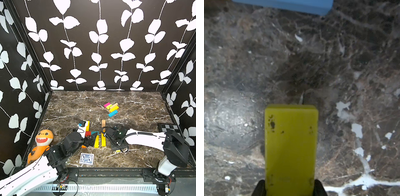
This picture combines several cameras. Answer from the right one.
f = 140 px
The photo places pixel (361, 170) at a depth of 13.3 cm.
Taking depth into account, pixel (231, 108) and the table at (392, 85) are 12.5 cm apart.
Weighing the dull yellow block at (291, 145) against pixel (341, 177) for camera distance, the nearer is the dull yellow block at (291, 145).
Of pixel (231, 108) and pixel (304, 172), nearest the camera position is pixel (304, 172).
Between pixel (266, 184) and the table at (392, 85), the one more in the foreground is pixel (266, 184).
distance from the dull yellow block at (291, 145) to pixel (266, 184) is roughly 2.7 cm
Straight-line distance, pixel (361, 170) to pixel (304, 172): 8.1 cm.
